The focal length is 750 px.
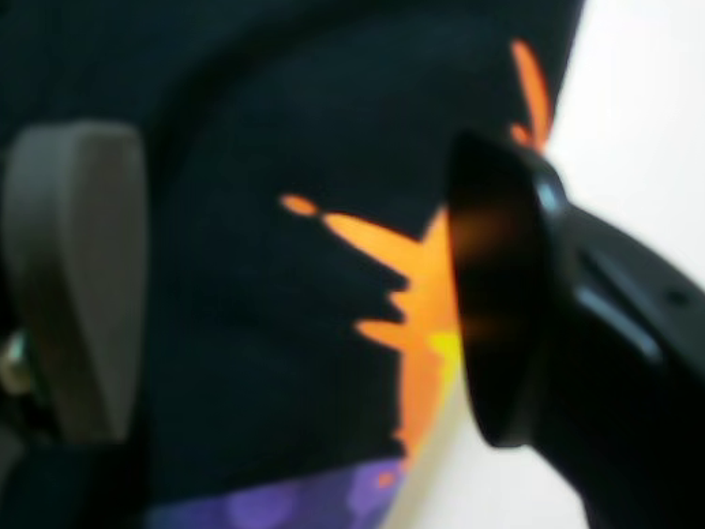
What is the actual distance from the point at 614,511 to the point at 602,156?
166mm

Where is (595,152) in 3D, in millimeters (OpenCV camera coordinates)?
(72, -34, 229)

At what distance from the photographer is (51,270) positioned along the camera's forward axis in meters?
0.078

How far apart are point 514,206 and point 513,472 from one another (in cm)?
12.9

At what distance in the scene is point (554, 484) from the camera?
0.202 m

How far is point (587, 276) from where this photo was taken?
82 millimetres

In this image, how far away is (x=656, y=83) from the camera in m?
0.238

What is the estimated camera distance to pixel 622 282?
79mm

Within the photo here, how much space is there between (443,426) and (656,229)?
0.279 ft

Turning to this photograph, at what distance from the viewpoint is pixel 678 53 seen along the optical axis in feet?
0.793

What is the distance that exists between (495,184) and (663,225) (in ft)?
0.483

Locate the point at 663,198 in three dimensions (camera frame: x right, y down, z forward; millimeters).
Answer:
(91, -20, 227)

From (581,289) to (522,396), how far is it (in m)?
0.016

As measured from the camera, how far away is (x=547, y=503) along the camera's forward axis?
20.0 cm

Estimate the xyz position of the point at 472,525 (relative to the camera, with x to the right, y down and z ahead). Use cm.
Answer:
(3.0, 6.7, 19.7)

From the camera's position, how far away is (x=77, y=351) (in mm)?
84

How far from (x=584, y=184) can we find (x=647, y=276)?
0.151 metres

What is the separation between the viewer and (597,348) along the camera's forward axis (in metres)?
0.079
